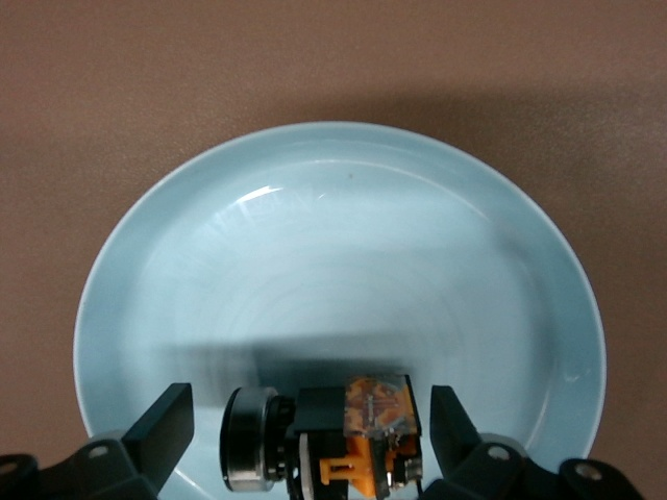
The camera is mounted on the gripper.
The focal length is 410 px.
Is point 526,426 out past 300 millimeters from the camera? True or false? False.
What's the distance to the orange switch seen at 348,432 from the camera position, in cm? 12.4 centimeters.
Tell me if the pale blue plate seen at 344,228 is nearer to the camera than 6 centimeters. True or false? False.
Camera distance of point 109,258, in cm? 13.7 centimeters.
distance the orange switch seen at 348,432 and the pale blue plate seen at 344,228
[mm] 67 millimeters.
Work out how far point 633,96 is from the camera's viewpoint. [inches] 5.3 inches.
